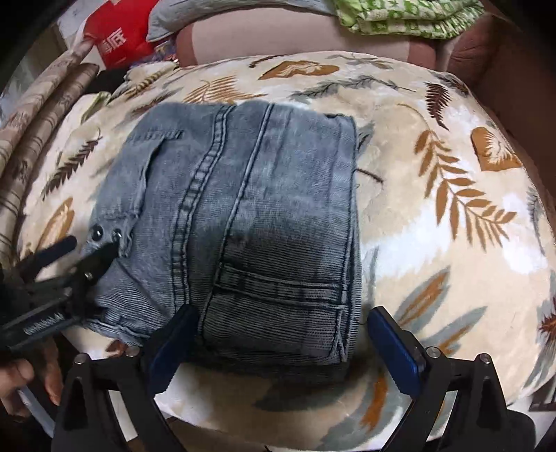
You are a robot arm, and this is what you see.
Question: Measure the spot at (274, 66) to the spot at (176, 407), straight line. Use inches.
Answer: 20.6

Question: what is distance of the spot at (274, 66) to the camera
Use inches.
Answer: 12.5

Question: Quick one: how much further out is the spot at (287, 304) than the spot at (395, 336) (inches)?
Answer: 1.0

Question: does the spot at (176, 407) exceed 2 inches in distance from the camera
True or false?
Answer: true

